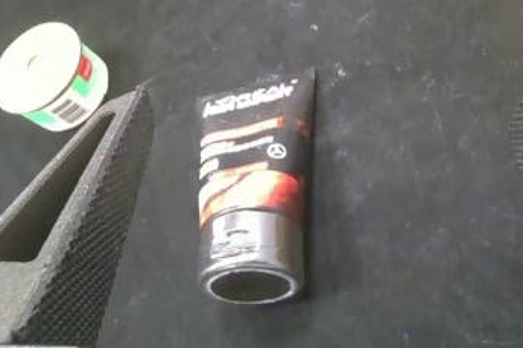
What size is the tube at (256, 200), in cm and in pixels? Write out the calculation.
True size: about 12.3 cm
Edge pixels: (256, 85), (256, 303)
Size in pixels = 303 - 85 = 218 px
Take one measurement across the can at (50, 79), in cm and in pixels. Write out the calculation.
True size: about 5.8 cm
Edge pixels: (17, 113), (84, 46)
Size in pixels = sqrt((84 - 17)^2 + (113 - 46)^2) = 95 px
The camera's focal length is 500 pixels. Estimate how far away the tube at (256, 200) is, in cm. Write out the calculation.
Depth = focal length * true size / size in pixels = 500 * 12.3 / 218 = 28.2 cm
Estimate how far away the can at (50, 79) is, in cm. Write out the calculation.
Depth = focal length * true size / size in pixels = 500 * 5.8 / 95 = 30.5 cm
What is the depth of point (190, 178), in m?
0.290
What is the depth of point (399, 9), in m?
0.294
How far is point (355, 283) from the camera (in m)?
0.240
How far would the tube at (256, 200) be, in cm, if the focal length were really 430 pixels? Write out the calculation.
Depth = focal length * true size / size in pixels = 430 * 12.3 / 218 = 24.3 cm
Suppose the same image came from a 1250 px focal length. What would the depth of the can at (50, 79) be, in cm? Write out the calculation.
Depth = focal length * true size / size in pixels = 1250 * 5.8 / 95 = 76.3 cm
